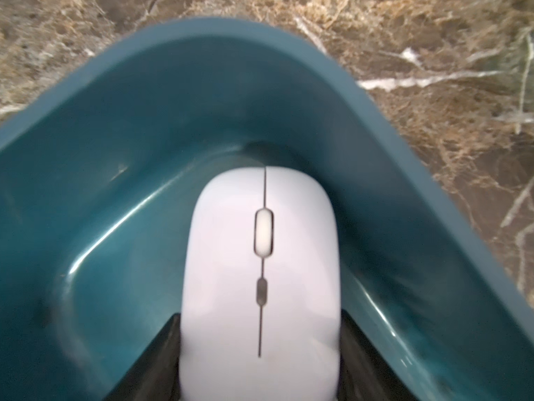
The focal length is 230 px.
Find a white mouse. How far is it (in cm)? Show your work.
Position in the image: (260, 312)
Endpoints: (184, 283), (339, 283)
Apparent size = 339 - 184 = 155 px
Real size ≈ 5.4 cm
Depth = focal length · real size / apparent size = 230 · 5.4 / 155 = 8.0 cm
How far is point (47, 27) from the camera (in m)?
0.134
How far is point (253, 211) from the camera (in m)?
0.088
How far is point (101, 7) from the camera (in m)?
0.134
